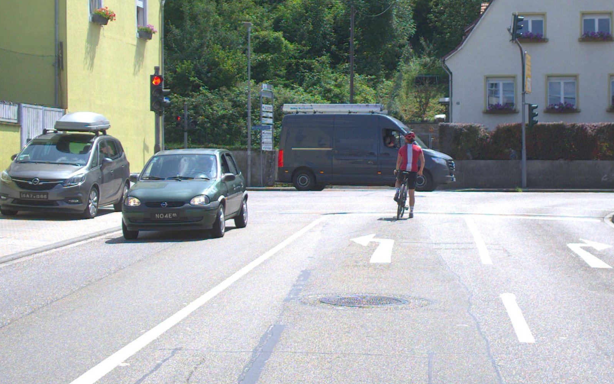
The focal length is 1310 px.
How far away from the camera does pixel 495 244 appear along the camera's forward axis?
1955 centimetres

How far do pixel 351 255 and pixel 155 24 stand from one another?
69.7ft

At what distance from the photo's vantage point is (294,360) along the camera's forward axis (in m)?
9.37

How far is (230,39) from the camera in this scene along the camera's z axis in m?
59.5

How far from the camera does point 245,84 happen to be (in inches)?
2278

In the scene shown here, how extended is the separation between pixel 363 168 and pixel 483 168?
339 inches

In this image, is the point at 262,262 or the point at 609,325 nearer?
the point at 609,325

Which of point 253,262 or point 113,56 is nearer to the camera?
point 253,262

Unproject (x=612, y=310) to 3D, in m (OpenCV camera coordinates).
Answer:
(2.85, 1.10, 12.24)

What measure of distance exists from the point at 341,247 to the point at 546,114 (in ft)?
105

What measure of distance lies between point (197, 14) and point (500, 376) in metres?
57.4

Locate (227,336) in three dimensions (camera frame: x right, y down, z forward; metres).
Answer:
(-0.63, 1.14, 10.40)

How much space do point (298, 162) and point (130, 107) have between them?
10.3 m

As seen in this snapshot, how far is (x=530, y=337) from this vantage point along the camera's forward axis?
1060cm

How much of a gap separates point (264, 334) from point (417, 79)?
67.8 metres

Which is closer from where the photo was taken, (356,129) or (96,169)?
(96,169)

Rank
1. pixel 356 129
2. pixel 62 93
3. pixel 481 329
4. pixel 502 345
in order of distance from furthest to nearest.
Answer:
pixel 356 129
pixel 62 93
pixel 481 329
pixel 502 345

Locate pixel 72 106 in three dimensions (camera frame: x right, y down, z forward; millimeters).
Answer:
(-5546, -1999, 30917)

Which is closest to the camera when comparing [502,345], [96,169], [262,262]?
[502,345]

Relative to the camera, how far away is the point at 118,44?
110 ft

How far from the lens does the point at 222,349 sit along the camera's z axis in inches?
384

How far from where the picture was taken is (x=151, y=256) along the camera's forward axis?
56.9ft

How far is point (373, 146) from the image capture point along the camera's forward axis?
43277 millimetres
